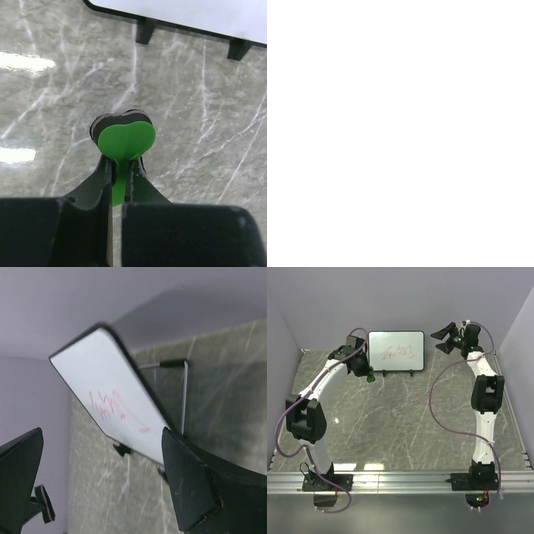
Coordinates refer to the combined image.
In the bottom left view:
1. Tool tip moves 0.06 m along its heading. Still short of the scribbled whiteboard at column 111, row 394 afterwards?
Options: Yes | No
Yes
